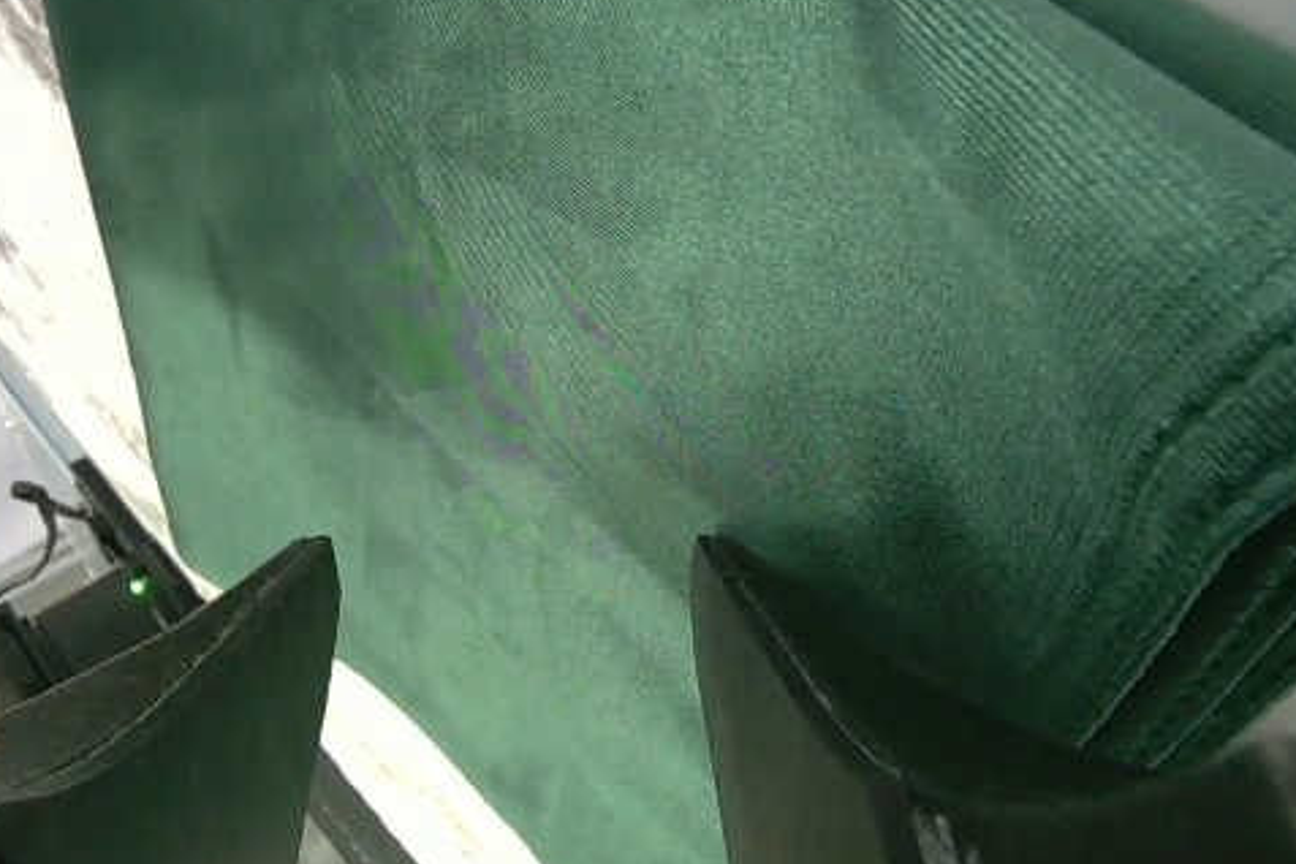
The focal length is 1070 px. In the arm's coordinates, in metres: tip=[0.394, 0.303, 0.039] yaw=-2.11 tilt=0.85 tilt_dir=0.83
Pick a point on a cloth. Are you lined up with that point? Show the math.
Cloth: at (612, 172)
Spot straight below the gripper: (616, 493)
Offset right in the image ≈ -0.001 m
Offset up in the image ≈ 0.053 m
Image right, in the arm's axes = (cos(yaw), sin(yaw)) = (cos(-2.11), sin(-2.11)) = (-0.513, -0.858)
Image up, in the arm's axes = (-sin(yaw), cos(yaw)) = (0.858, -0.513)
Move = offset right × image right + offset up × image up = -0.001 × (-0.513, -0.858) + 0.053 × (0.858, -0.513) = (0.046, -0.026) m
Goal = tip + move = (0.394, 0.303) + (0.046, -0.026) = (0.440, 0.277) m
Distance to move = √(0.046² + (-0.026)²) = 0.053 m
Lined up (within 0.02 m)? 0.053 ≥ 0.02, so no
